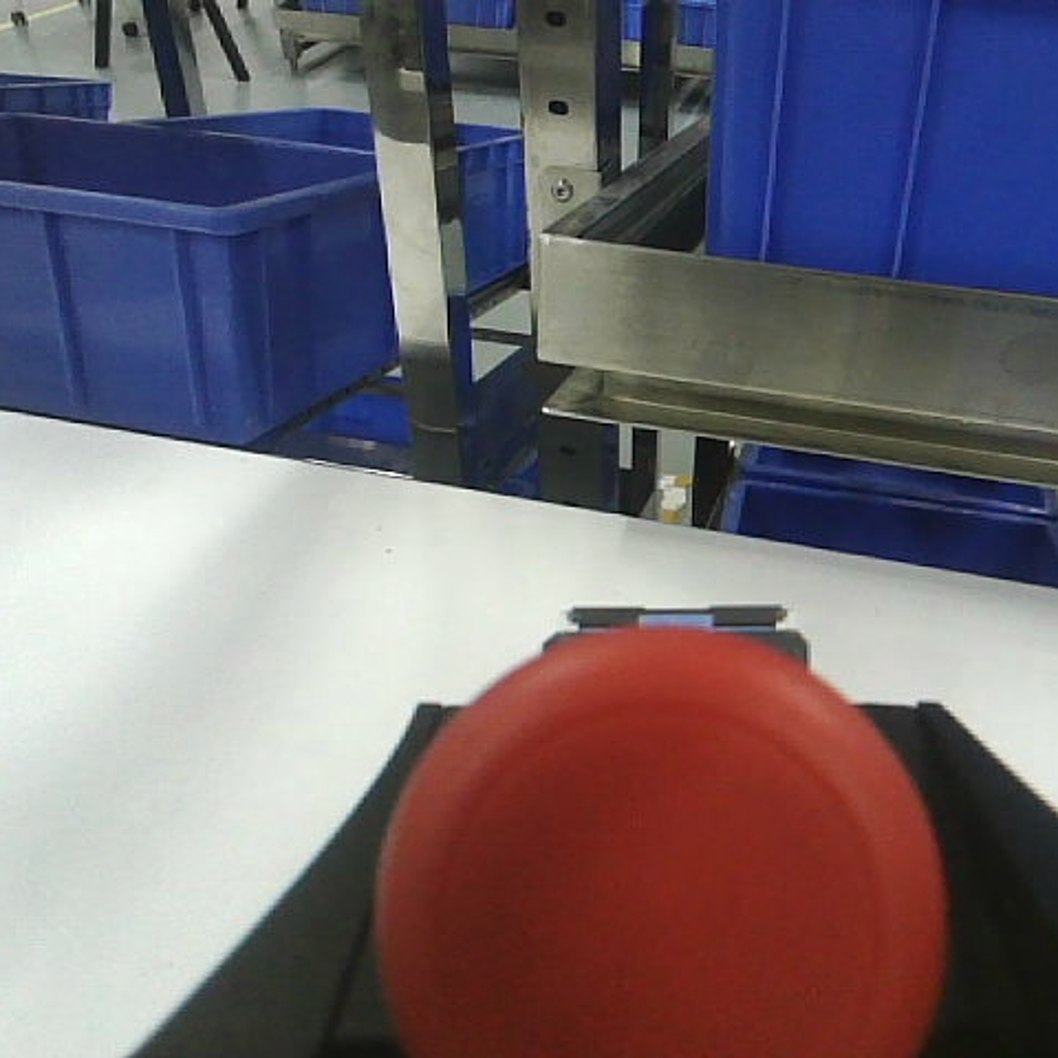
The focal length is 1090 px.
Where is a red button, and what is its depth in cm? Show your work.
Position in the image: (660, 849)
Edges: (386, 844), (935, 844)
Size in pixels = 935 - 386 = 549 px
True size ≈ 3.9 cm
Depth = focal length · true size / size in pixels = 1090 · 3.9 / 549 = 7.7 cm
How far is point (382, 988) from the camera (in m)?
0.07
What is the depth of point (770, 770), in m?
0.08
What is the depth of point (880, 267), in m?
0.54
